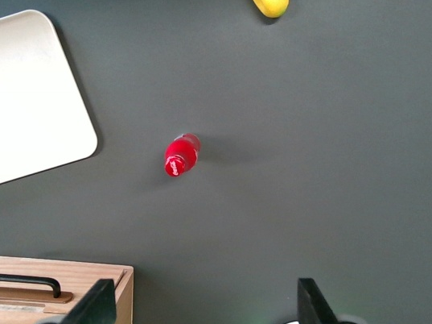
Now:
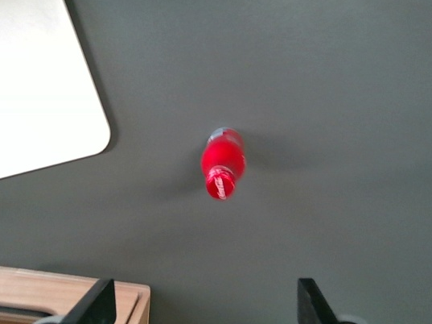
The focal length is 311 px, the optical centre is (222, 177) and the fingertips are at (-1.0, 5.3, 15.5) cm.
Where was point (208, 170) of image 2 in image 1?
[167, 158]
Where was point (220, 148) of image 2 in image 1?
[177, 144]
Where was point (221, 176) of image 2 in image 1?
[174, 160]
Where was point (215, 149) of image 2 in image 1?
[174, 144]
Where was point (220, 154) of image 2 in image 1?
[176, 147]
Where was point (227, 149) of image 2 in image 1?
[182, 144]
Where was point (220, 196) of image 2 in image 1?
[175, 174]
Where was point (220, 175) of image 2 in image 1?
[174, 159]
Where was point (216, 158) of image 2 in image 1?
[173, 150]
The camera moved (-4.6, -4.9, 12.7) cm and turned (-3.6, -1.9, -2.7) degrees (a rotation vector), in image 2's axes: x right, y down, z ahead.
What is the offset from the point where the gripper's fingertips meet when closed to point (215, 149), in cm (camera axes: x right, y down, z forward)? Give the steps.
Same point in image 1: (174, 144)
Lens distortion: small
Corrected for the turn = (174, 144) rotated by (3.6, 1.9, 2.7) degrees = (186, 122)
Shift in x = 186 - 215 = -29 px
Pixels from centre = 186 - 222 = -36 px
Depth = (focal length * move right - pixels from centre * move ahead) / shift = (311 * (-4.6) - (-36) * 12.7) / (-29) = (-1430.6 - (-457.2)) / (-29) = -973.4 / (-29) = 33.6 cm
Right of the camera = (x - centre x) * depth / focal length = (215 - 222) * 33.6 / 311 = -0.8 cm
Down from the camera = (y - centre y) * depth / focal length = (149 - 177) * 33.6 / 311 = -3.0 cm
From the fingertips = (right, down, depth) - fingertips = (-0.8, -3.0, 33.6) - (-1.0, 5.3, 15.5) = (0.2, -8.3, 18.1) cm
If I closed now, would that point be between the fingertips? no
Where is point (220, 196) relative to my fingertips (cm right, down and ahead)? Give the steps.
Same point in image 1: (175, 174)
Lens distortion: small
Corrected for the turn = (175, 174) rotated by (3.6, 1.9, 2.7) degrees = (186, 153)
Shift in y = 153 - 196 = -43 px
Pixels from centre = 153 - 177 = -24 px
Depth = (focal length * move down - pixels from centre * move ahead) / shift = (311 * (-4.9) - (-24) * 12.7) / (-43) = (-1523.9 - (-304.8)) / (-43) = -1219.1 / (-43) = 28.4 cm
Right of the camera = (x - centre x) * depth / focal length = (220 - 222) * 28.4 / 311 = -0.2 cm
Down from the camera = (y - centre y) * depth / focal length = (196 - 177) * 28.4 / 311 = 1.7 cm
From the fingertips = (right, down, depth) - fingertips = (-0.2, 1.7, 28.4) - (-1.0, 5.3, 15.5) = (0.8, -3.6, 12.9) cm
If I closed now, would that point be between the fingertips? no
